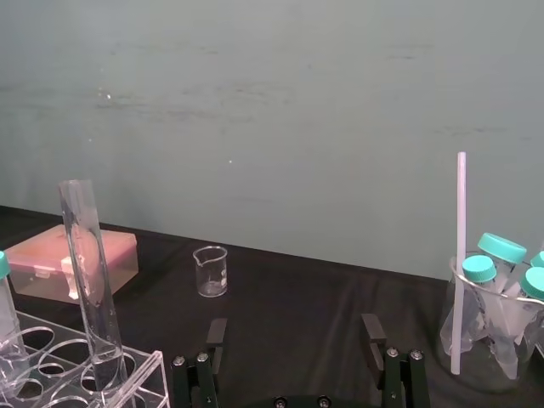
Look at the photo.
Pixel x=16, y=278 or pixel x=244, y=76: which one is nearer the camera?
(A) pixel x=16, y=278
(B) pixel x=244, y=76
A

Estimate how far from the lens pixel x=353, y=317 is.
(A) 68.3 centimetres
(B) 36.5 centimetres
B

How far away from the viewer does pixel x=299, y=198 sit?
(A) 26.5 centimetres
(B) 45.0 centimetres
(C) 15.6 centimetres
(D) 76.5 centimetres
D

Say which is more distant from the camera: pixel x=394, y=325 or pixel x=82, y=22.
(A) pixel x=82, y=22
(B) pixel x=394, y=325
A

Is pixel x=244, y=322 at less than 10 centimetres from the camera?
(A) No
(B) Yes
A

Based on this photo, what's the distance between pixel x=16, y=278 and pixel x=353, y=317?
(A) 61.5 centimetres
(B) 38.4 centimetres
B

